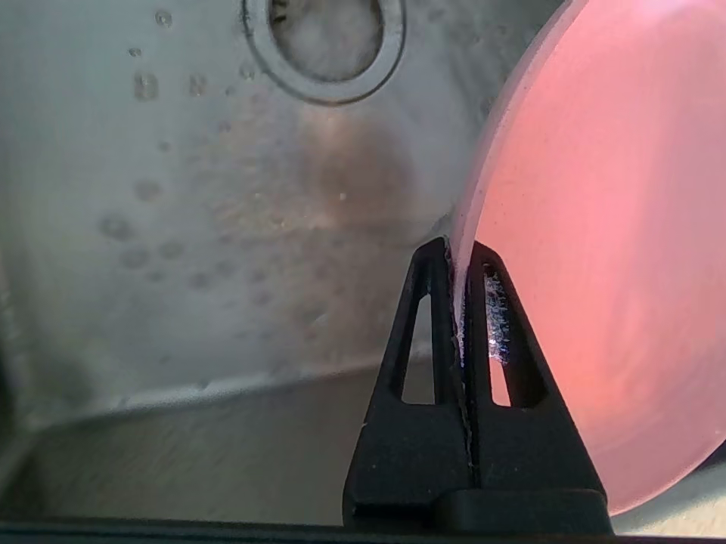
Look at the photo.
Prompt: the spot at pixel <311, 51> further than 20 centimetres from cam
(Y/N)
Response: Y

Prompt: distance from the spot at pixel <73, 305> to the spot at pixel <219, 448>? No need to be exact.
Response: about 13 centimetres

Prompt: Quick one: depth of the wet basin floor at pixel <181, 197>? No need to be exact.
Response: about 34 centimetres

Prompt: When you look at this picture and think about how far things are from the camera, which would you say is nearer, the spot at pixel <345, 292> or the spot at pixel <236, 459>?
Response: the spot at pixel <236, 459>

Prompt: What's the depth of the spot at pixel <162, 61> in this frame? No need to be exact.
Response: about 32 centimetres

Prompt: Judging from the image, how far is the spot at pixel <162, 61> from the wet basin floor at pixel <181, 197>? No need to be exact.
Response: about 8 centimetres

